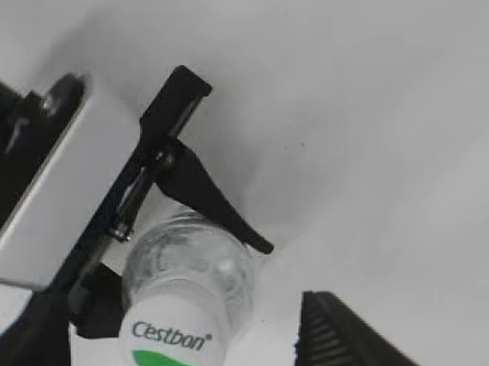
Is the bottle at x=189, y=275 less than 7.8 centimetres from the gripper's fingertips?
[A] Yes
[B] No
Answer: [A]
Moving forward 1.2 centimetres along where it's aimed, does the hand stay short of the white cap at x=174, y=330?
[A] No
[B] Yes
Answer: [B]
